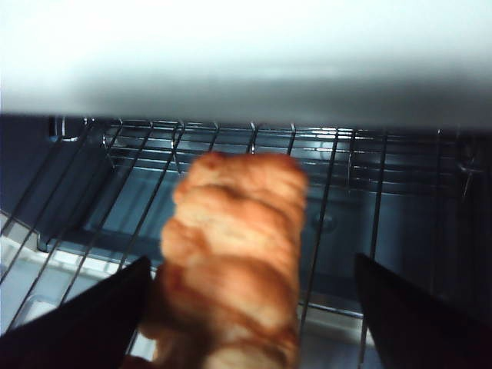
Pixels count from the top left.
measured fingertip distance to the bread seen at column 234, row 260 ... 1.2 cm
